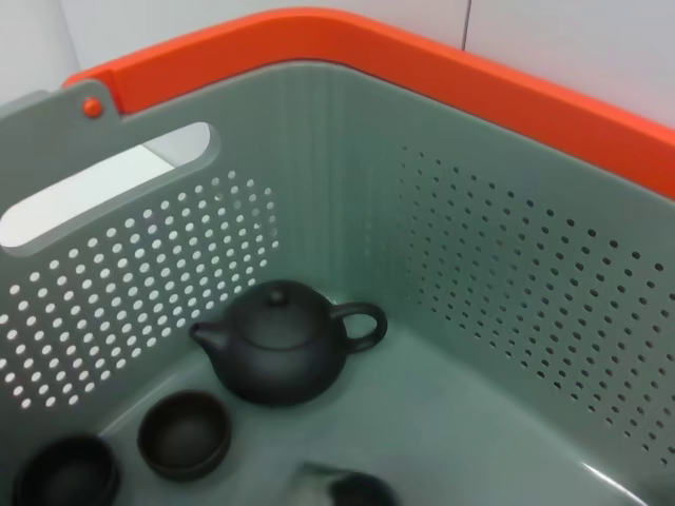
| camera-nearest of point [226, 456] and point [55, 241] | Point [55, 241]. |
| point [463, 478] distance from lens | 35 centimeters. |
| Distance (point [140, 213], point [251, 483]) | 16 centimeters. |
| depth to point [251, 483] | 35 centimeters. |
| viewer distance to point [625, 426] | 33 centimeters. |
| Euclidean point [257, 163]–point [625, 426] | 24 centimeters. |
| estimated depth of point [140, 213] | 32 centimeters. |
